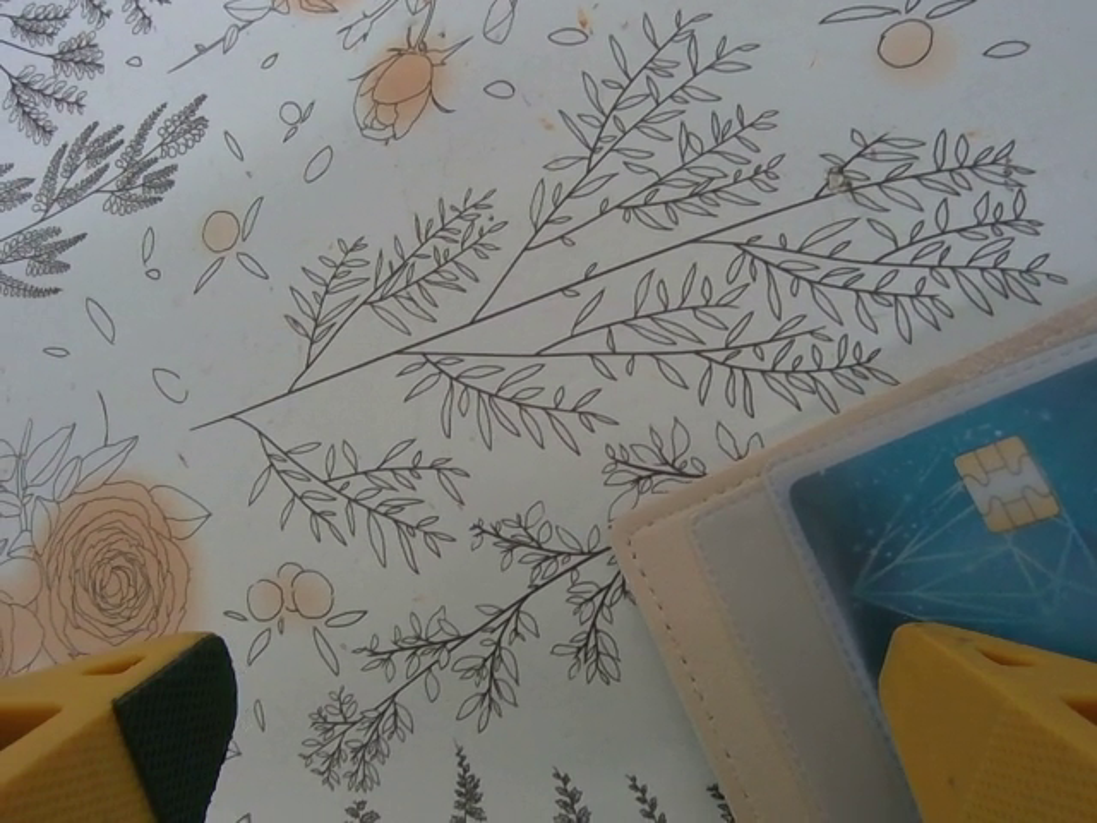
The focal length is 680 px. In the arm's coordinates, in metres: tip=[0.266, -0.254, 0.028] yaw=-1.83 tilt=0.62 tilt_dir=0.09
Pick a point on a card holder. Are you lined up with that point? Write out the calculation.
Card holder: pixel (720, 599)
Spot straight below the gripper: (586, 633)
Gap right in the picture ≈ 0.023 m
Gap up in the picture ≈ 0.006 m
Picture right, in the arm's axes = (cos(yaw), sin(yaw)) = (cos(-1.83), sin(-1.83)) = (-0.256, -0.967)
Picture up, in the arm's axes = (-sin(yaw), cos(yaw)) = (0.967, -0.256)
Move = gap right * picture right + gap up * picture up = 0.023 * (-0.256, -0.967) + 0.006 * (0.967, -0.256) = (0.000, -0.024) m
Target = tip + move = (0.266, -0.254) + (0.000, -0.024) = (0.266, -0.278) m
Length of the move = sqrt(0.000^2 + (-0.024)^2) = 0.024 m
Lined up (within 0.02 m)? 0.024 >= 0.02, so no
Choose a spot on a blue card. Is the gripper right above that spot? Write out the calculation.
Blue card: pixel (924, 549)
Spot straight below the gripper: (586, 633)
Gap right in the picture ≈ 0.053 m
Gap up in the picture ≈ 0.014 m
Picture right, in the arm's axes = (cos(yaw), sin(yaw)) = (cos(-1.83), sin(-1.83)) = (-0.256, -0.967)
Picture up, in the arm's axes = (-sin(yaw), cos(yaw)) = (0.967, -0.256)
Move = gap right * picture right + gap up * picture up = 0.053 * (-0.256, -0.967) + 0.014 * (0.967, -0.256) = (0.000, -0.055) m
Target = tip + move = (0.266, -0.254) + (0.000, -0.055) = (0.266, -0.309) m
Length of the move = sqrt(0.000^2 + (-0.055)^2) = 0.055 m
Lined up (within 0.02 m)? 0.055 >= 0.02, so no
